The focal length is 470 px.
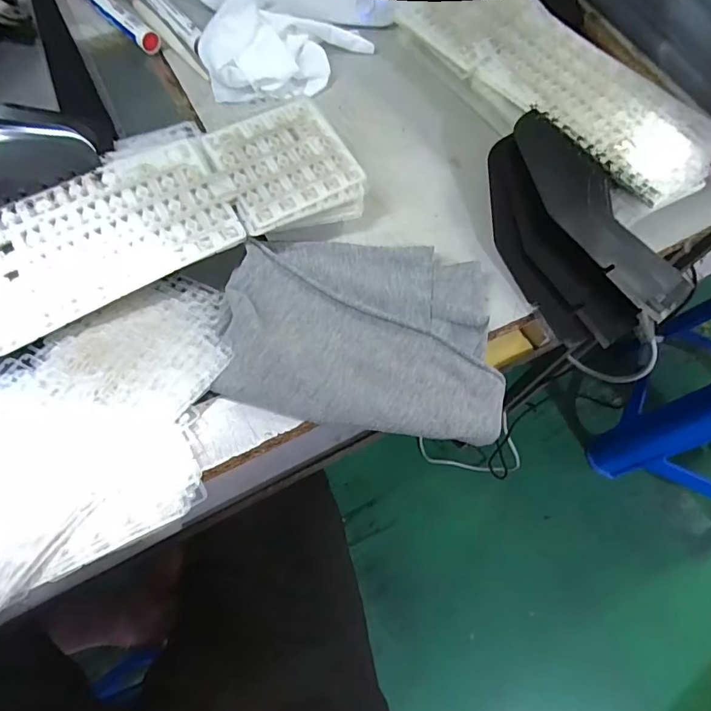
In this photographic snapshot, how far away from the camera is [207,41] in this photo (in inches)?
15.00

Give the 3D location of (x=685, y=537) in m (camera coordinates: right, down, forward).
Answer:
(0.779, 0.430, 1.121)

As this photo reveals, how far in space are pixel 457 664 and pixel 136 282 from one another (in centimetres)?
103.9

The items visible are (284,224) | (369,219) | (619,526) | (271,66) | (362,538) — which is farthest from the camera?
(619,526)

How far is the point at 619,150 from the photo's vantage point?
310mm

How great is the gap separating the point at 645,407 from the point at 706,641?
0.53 metres

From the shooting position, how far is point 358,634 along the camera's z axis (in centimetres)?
45.6

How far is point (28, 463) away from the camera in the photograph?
0.781 feet

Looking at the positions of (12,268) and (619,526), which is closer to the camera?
(12,268)

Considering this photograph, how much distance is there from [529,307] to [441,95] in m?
0.21

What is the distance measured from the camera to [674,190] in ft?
0.99

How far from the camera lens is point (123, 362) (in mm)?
266

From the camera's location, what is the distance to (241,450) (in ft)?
0.86

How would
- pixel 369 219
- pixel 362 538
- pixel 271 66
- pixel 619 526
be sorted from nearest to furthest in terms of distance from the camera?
pixel 369 219 → pixel 271 66 → pixel 362 538 → pixel 619 526

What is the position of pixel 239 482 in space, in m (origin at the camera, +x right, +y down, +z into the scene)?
(-0.106, 0.117, 0.434)

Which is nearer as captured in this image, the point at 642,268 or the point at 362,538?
the point at 642,268

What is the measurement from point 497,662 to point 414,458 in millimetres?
451

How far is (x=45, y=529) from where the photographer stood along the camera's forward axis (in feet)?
0.74

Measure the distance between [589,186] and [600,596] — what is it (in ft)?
3.54

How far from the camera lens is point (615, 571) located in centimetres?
108.9

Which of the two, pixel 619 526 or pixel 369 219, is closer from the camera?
pixel 369 219

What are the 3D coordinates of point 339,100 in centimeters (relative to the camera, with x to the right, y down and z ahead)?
(-1.3, -20.5, 38.4)

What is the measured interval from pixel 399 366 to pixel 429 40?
0.26 m
